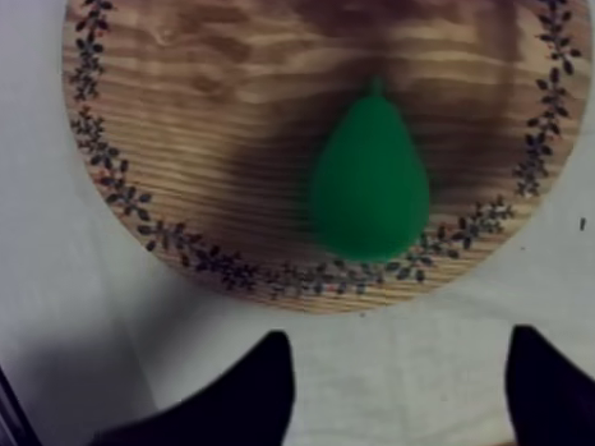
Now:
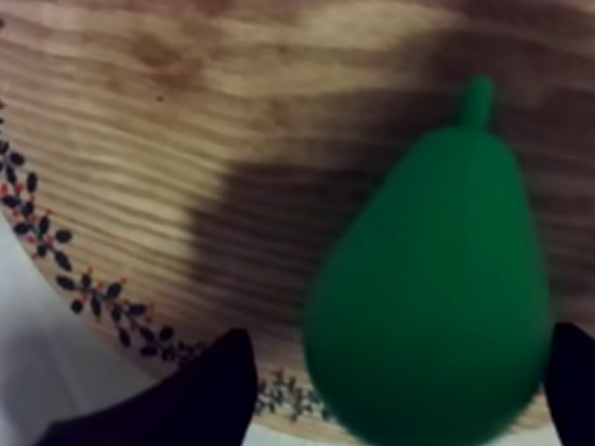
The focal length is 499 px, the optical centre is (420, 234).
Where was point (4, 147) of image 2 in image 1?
[103, 146]
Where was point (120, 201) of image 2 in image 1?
[186, 170]
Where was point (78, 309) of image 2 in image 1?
[152, 247]
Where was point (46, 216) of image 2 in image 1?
[133, 186]
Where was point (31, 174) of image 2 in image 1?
[123, 160]
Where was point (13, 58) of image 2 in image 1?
[113, 90]
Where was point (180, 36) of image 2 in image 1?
[221, 74]
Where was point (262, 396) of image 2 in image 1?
[275, 285]
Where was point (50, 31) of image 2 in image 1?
[137, 75]
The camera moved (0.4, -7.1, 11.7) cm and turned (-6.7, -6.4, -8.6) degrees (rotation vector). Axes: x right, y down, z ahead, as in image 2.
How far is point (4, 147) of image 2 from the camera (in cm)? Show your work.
Same point in image 1: (103, 146)
Lens distortion: too large to triangulate
Depth ≈ 12.4 cm
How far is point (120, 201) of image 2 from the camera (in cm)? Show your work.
Same point in image 1: (186, 170)
Lens distortion: too large to triangulate
Depth ≈ 13.6 cm
